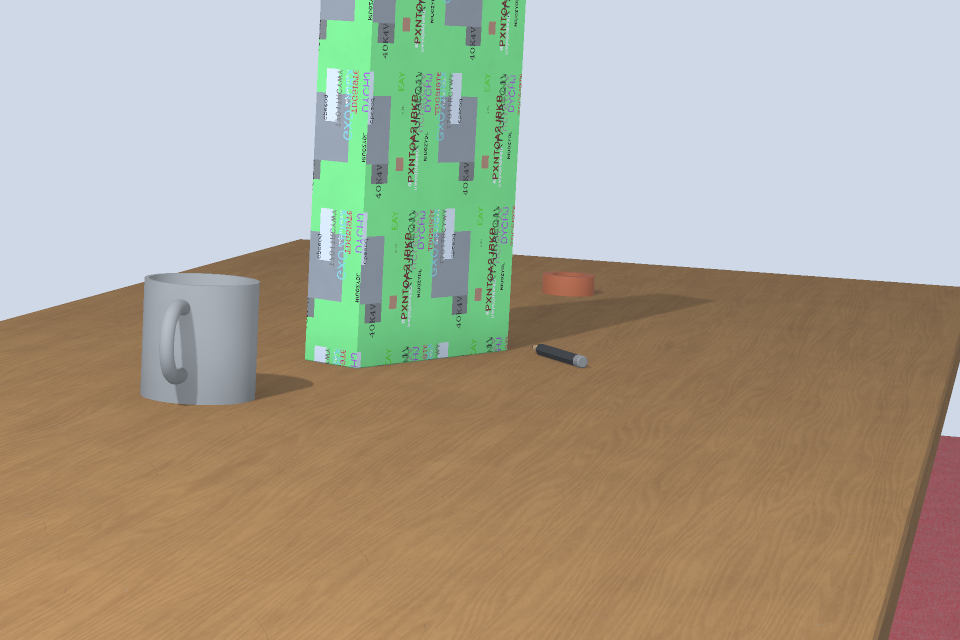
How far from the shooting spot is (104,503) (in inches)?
54.55

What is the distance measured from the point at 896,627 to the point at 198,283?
2834mm

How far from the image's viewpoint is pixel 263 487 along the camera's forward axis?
1.454m

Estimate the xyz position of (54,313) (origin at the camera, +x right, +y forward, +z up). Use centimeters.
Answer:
(-35.9, 217.4, 0.5)

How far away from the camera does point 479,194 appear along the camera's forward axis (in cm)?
203.5

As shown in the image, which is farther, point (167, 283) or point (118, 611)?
point (167, 283)

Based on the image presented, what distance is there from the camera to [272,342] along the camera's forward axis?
6.771 feet

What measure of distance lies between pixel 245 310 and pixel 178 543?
1.516 feet

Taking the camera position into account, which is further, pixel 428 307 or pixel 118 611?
pixel 428 307

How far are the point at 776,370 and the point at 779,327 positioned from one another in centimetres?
29.4

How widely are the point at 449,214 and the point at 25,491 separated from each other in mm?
665

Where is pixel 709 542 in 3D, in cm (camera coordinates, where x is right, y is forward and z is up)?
(12.2, 136.6, -11.8)

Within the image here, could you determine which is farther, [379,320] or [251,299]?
[379,320]

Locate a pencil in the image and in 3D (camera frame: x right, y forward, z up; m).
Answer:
(561, 355), at (0.064, 2.029, -0.028)

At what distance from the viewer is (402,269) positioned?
6.463ft

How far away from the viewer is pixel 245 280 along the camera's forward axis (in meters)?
1.785

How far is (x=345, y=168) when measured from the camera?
1934mm

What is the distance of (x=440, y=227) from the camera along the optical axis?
2.001 m
